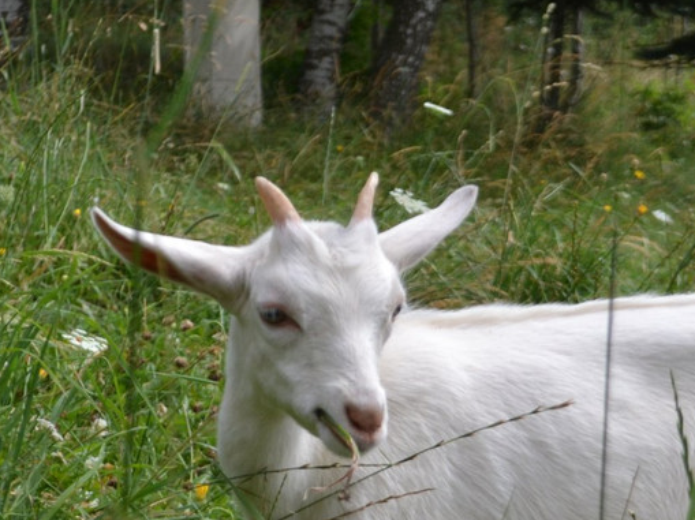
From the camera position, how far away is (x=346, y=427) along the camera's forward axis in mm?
2335

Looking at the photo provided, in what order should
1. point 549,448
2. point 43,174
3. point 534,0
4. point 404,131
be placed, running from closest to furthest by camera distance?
point 549,448, point 43,174, point 404,131, point 534,0

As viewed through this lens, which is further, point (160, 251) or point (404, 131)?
point (404, 131)

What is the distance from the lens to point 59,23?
4.26m

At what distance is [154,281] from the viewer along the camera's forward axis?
4.63m

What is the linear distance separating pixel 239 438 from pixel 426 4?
8.75 meters

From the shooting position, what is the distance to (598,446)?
289 centimetres

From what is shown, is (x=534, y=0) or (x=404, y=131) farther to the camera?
(x=534, y=0)

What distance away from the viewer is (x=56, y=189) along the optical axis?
444 centimetres

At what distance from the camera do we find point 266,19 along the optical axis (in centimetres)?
1346

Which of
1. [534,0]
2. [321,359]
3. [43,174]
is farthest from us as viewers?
[534,0]

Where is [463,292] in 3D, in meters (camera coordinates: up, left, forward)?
(-0.12, -0.41, 4.84)

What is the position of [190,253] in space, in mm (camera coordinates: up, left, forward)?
(13, 302, 2563)

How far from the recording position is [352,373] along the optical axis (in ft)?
7.84

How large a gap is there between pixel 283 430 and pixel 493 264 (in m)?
2.31

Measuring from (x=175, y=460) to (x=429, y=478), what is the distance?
0.53 metres

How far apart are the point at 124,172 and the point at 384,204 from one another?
5.39 feet

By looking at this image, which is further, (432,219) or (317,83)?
(317,83)

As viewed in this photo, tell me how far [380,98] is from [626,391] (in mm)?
8236

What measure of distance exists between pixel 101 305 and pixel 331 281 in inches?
89.8

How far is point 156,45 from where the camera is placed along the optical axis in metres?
2.47

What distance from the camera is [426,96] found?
9629 millimetres

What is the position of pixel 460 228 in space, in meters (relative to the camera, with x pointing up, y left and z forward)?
(0.13, -0.46, 5.53)
